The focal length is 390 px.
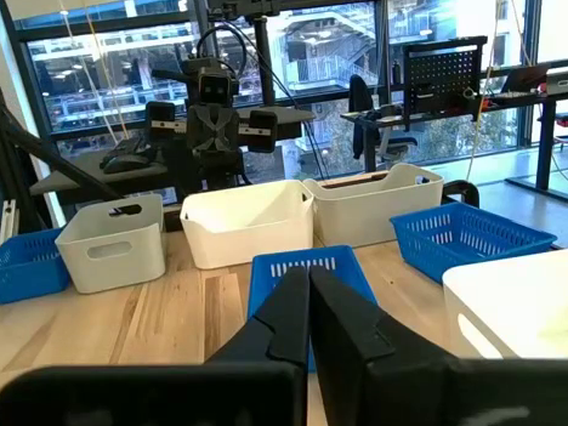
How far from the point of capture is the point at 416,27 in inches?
144.34

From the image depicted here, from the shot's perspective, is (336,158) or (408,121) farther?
(336,158)

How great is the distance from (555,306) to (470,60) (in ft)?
7.830

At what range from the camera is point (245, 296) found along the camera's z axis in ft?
1.593

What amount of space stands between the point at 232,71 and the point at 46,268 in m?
0.392

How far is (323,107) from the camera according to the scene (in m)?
3.695

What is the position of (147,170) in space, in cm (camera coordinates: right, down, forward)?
(-36.0, -11.2, 102.1)

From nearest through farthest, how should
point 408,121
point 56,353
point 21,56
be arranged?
point 56,353 → point 408,121 → point 21,56

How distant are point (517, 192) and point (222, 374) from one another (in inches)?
147.80

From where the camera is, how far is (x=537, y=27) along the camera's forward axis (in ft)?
12.556

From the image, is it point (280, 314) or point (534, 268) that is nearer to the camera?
point (280, 314)

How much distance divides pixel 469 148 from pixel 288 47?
2034mm

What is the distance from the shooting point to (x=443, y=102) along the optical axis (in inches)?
94.02

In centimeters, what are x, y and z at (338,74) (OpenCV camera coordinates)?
(49.9, -128.7, 366.8)

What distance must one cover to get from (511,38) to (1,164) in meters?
4.439

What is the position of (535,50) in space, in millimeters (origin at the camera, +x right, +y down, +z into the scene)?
(2468, -1596, 3894)

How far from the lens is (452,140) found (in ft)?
12.790

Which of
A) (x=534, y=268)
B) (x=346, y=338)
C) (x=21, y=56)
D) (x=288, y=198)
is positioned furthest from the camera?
(x=21, y=56)

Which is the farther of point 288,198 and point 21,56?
point 21,56

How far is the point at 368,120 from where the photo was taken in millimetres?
2618

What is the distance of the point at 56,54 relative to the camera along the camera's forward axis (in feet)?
10.738

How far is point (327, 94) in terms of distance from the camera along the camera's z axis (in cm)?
369.5

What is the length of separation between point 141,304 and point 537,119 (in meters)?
4.580
